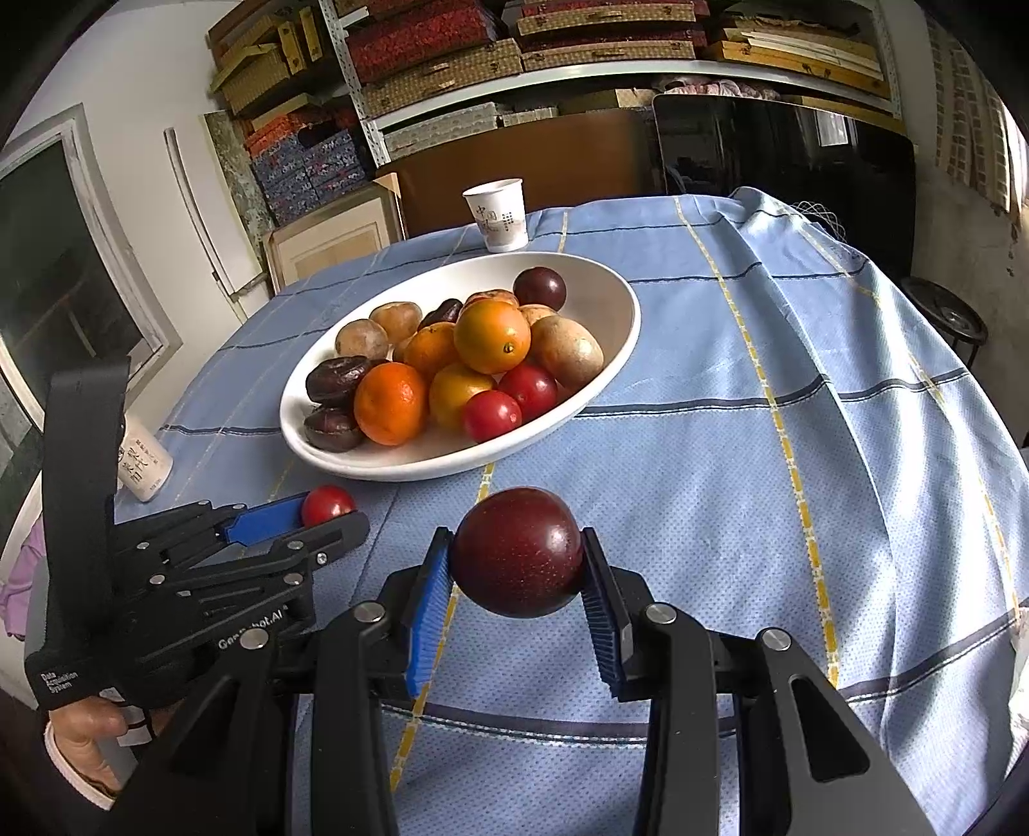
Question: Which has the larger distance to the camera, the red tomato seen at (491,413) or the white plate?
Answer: white plate

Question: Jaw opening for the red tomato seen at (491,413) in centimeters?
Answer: 2.7

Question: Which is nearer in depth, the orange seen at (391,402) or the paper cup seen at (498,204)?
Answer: orange

